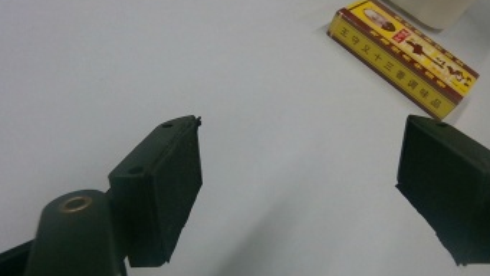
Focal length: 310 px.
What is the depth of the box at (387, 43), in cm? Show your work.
Real size ≈ 11.7 cm
Edges: (342, 8), (460, 99)
Apparent size = √((460 − 342)² + (99 − 8)²) = 149 px
Distance = focal length × real size ÷ apparent size = 310 × 11.7 ÷ 149 = 24.3 cm
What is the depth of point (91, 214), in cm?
6.1
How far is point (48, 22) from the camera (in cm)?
18.7
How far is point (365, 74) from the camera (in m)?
0.26
